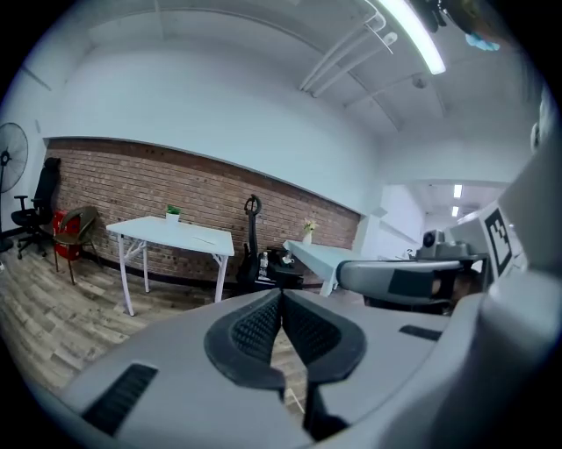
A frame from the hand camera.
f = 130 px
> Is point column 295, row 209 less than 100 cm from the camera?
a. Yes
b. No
b. No
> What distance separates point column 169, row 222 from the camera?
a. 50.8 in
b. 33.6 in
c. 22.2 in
b. 33.6 in
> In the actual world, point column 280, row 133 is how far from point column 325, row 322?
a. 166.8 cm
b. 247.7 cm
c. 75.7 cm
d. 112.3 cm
a. 166.8 cm
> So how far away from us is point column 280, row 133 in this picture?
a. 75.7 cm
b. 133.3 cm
b. 133.3 cm
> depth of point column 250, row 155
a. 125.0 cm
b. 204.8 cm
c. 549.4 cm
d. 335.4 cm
a. 125.0 cm
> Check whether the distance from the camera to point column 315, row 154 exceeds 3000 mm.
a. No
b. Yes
a. No
